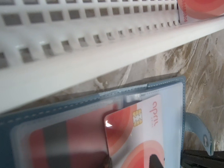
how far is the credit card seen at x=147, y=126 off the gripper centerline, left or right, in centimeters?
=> Right 1.5cm
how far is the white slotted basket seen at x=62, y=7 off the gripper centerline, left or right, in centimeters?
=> Left 3.6cm
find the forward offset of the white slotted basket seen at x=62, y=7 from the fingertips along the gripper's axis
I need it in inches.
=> 0.9in
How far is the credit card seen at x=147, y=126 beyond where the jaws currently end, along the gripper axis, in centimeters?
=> 2.8cm
